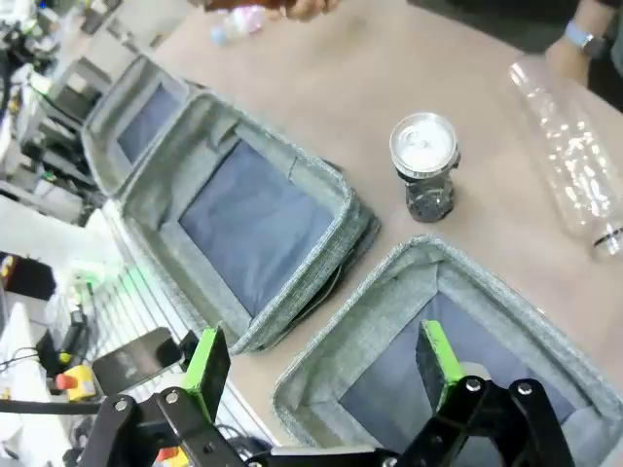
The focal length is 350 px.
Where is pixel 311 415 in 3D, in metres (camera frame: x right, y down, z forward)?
(0.000, 0.187, 0.347)

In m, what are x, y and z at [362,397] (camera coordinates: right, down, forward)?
(0.052, 0.163, 0.342)

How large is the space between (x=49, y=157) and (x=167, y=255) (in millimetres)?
2005

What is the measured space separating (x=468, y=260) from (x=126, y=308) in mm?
729

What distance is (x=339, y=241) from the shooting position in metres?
0.333

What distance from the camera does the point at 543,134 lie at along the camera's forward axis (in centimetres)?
34.3

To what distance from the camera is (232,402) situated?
0.566 m

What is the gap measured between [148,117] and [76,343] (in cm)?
59.0

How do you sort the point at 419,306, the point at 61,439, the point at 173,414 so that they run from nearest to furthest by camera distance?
1. the point at 173,414
2. the point at 419,306
3. the point at 61,439

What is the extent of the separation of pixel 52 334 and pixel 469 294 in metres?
1.072

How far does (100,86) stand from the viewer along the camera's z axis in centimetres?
171.0

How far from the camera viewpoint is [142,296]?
2.334ft

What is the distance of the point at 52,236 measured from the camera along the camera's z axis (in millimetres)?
653

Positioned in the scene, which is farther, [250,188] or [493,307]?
[250,188]

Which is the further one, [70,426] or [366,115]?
[70,426]

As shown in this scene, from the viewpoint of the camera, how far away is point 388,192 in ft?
1.330

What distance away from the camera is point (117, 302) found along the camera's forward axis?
29.15 inches
